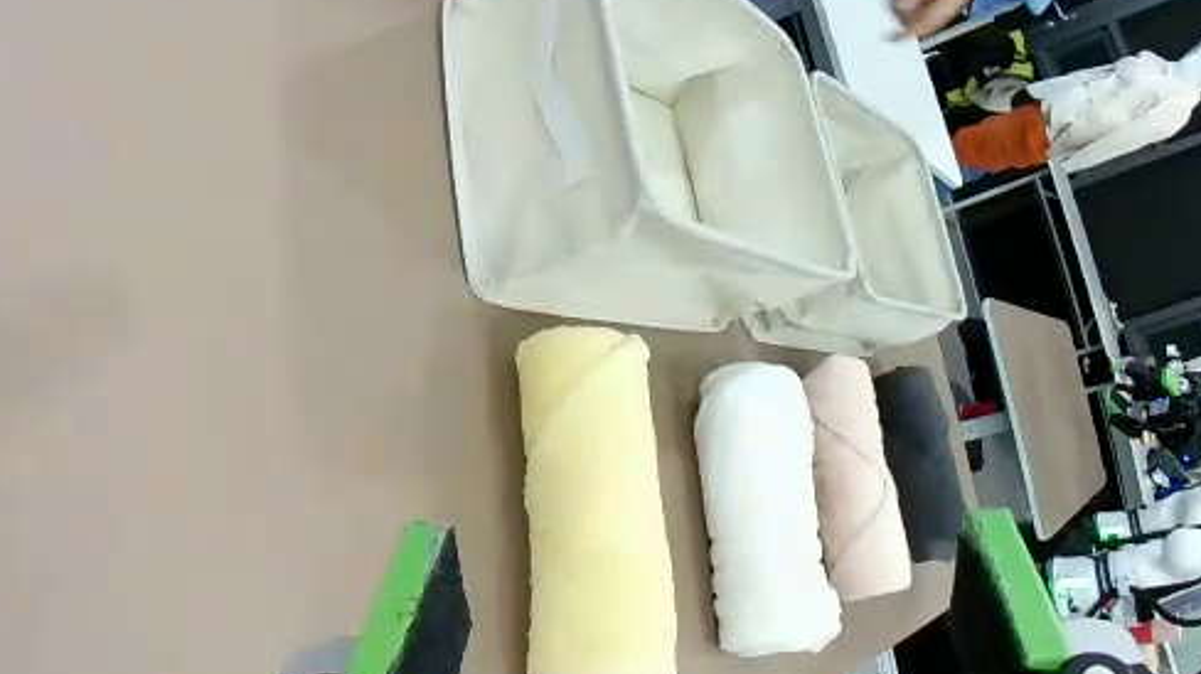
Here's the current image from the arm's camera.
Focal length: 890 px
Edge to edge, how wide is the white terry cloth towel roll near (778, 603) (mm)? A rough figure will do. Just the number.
78
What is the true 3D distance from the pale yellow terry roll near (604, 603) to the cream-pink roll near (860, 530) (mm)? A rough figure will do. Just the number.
348
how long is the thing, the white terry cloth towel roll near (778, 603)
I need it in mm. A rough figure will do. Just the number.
203
